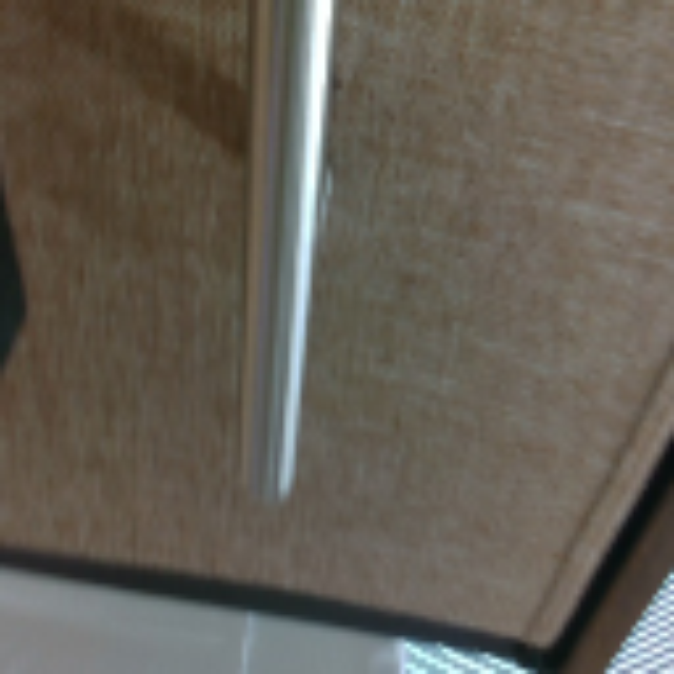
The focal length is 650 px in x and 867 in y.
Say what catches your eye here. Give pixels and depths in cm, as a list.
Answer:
- top drawer [476,318]: 14.5 cm

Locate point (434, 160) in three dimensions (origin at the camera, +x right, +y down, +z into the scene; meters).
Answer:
(0.019, -0.025, 0.125)

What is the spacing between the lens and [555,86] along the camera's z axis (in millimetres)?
117

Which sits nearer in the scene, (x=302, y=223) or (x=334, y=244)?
(x=302, y=223)

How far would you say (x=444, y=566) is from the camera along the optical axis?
19.8 centimetres

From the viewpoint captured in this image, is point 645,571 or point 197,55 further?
point 645,571

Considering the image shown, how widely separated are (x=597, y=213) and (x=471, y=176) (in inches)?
1.03

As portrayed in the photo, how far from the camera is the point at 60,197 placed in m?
0.133

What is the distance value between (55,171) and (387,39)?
0.224 feet

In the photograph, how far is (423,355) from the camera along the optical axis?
15.2cm

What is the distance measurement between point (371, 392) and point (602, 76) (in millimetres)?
74

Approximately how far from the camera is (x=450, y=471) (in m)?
0.174

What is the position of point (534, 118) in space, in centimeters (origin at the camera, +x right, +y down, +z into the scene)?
(3.6, -3.0, 12.0)

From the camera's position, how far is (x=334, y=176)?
0.128 m

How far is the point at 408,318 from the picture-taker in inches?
5.76

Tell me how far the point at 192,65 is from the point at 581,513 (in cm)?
13.4

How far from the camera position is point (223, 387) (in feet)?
0.528
